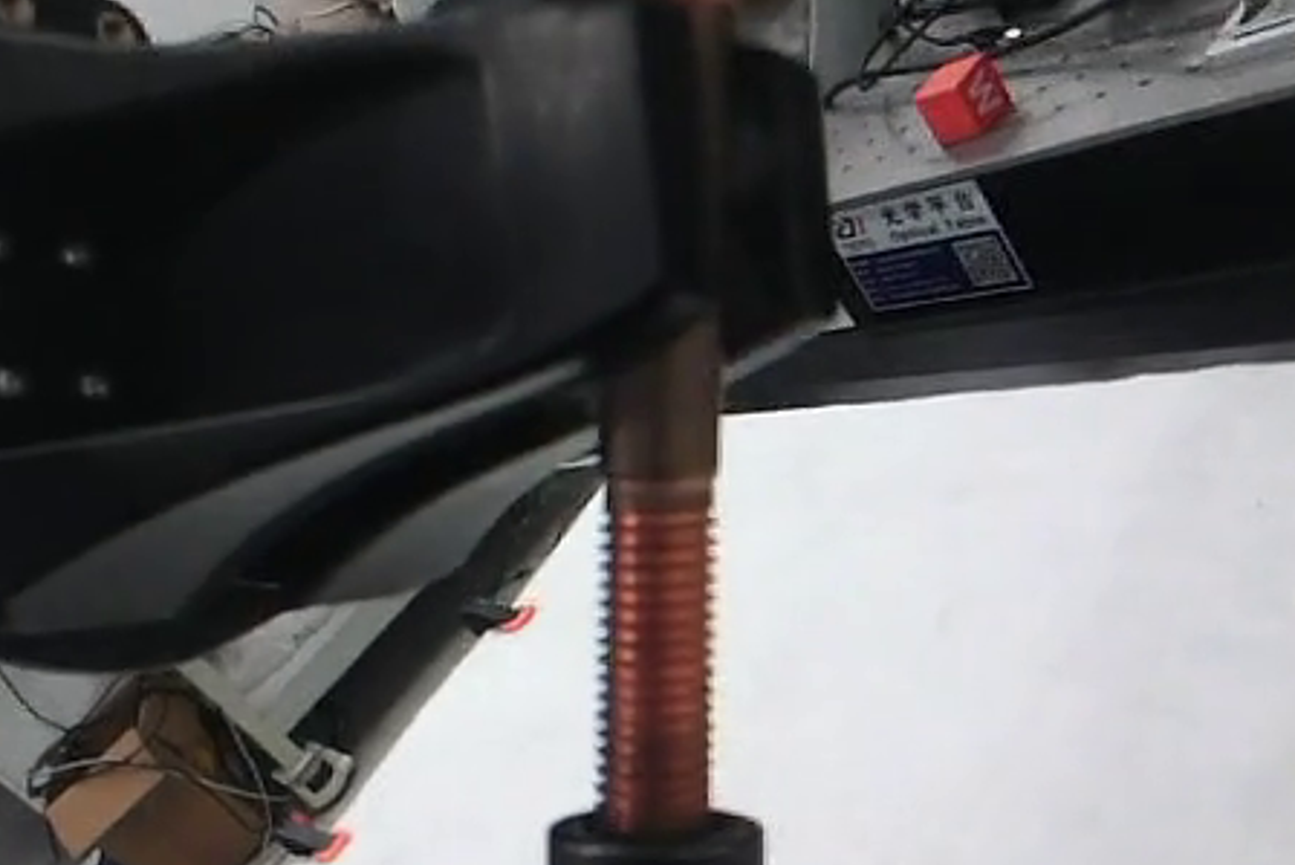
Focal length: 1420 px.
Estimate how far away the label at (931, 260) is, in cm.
79.3
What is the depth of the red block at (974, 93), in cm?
70.1
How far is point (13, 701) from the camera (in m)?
2.203
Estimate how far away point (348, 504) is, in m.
0.133
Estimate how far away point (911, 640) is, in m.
0.548
